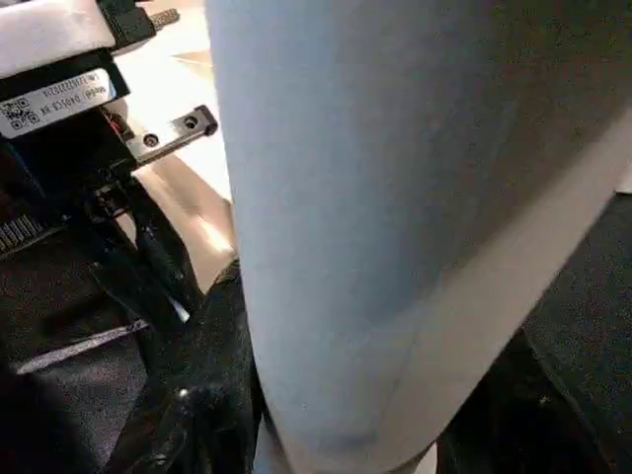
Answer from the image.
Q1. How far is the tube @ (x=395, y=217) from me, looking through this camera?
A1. about 4.6 cm

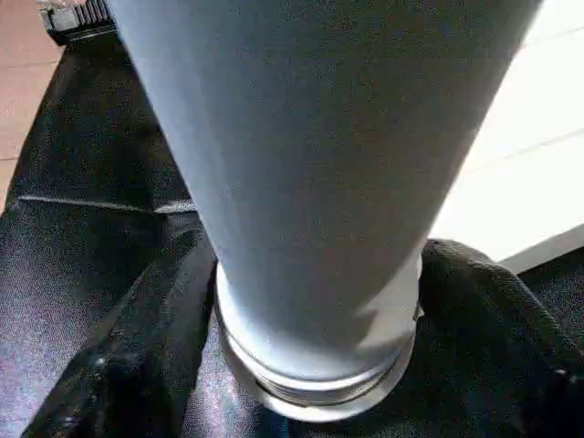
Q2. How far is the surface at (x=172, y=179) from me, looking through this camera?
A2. about 17.3 cm

